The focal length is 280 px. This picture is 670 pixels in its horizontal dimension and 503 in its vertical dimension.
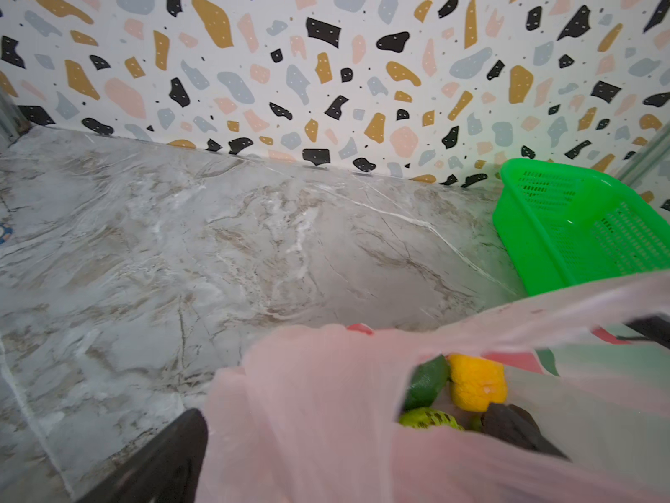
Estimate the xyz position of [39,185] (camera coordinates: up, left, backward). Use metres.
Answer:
(0.090, 0.432, -0.439)

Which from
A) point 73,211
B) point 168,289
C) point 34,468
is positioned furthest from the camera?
point 73,211

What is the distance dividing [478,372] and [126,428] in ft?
1.114

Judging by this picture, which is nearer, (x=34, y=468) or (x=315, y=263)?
(x=34, y=468)

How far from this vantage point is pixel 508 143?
56.3cm

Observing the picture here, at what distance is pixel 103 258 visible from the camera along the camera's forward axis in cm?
37.9

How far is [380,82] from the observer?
0.492 metres

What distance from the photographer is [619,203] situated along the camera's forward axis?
50.3 centimetres

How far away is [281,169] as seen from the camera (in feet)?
1.795

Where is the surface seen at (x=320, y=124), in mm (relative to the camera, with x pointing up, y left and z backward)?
(221, 26, -544)

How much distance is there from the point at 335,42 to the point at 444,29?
0.549ft

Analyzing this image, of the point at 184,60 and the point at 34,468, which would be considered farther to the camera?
the point at 184,60

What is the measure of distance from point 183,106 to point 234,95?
0.309 feet

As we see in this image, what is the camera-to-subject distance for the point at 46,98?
1.675 feet

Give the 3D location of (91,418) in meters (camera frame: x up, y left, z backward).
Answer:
(-0.149, 0.231, -0.272)

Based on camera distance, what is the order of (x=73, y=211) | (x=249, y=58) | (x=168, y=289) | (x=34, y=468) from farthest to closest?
1. (x=249, y=58)
2. (x=73, y=211)
3. (x=168, y=289)
4. (x=34, y=468)

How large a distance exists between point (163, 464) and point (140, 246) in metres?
0.399

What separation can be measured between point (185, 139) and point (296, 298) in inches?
15.41

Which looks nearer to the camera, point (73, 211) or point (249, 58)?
point (73, 211)

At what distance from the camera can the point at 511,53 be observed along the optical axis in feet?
1.495

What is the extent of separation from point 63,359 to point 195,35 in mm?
438

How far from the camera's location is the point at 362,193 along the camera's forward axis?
53.5cm

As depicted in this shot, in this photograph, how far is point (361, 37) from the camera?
44.6 cm
